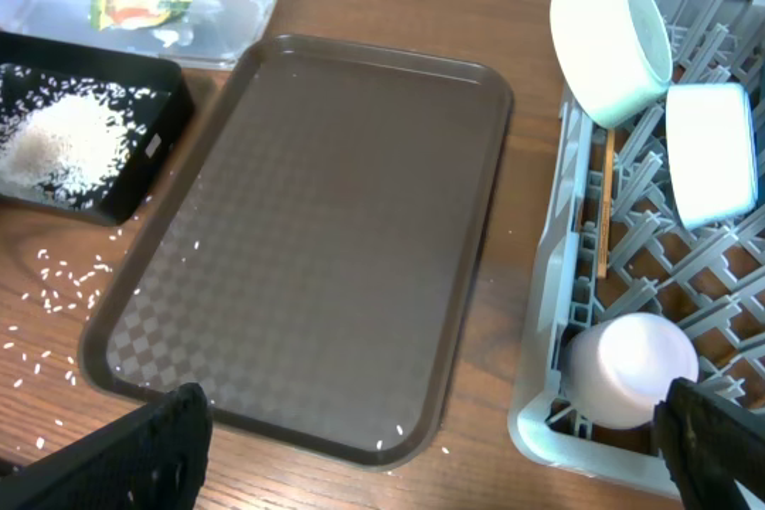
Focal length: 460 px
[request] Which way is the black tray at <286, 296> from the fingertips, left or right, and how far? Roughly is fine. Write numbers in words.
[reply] Left by one hundred twenty-two millimetres.
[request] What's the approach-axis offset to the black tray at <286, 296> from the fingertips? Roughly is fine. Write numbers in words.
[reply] Two hundred seventy-one millimetres.
